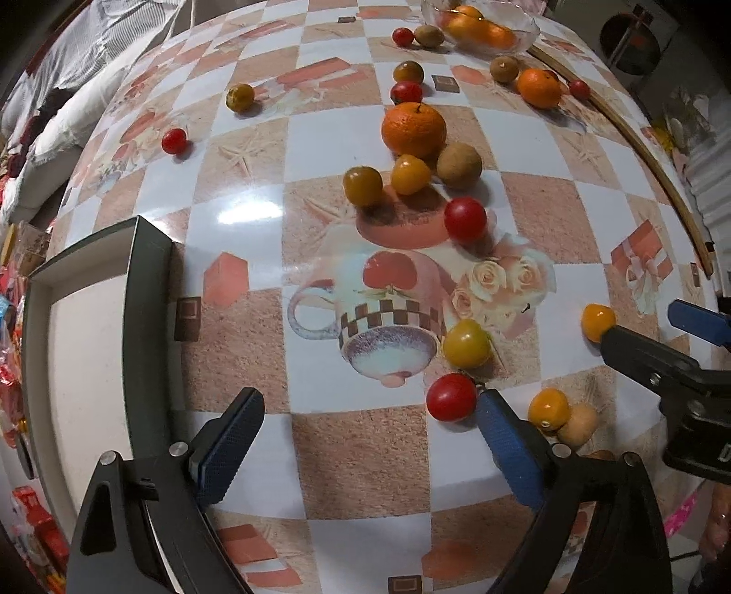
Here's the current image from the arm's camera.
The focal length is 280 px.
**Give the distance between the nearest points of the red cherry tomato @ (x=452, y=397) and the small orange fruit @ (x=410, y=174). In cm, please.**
9.1

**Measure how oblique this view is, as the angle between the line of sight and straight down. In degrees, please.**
12

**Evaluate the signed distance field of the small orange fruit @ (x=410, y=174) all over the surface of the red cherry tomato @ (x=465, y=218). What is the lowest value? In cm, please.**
1.7

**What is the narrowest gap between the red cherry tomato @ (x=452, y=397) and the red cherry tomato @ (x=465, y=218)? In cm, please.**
6.2

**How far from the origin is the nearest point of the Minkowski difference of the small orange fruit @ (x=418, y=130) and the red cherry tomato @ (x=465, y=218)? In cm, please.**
3.2

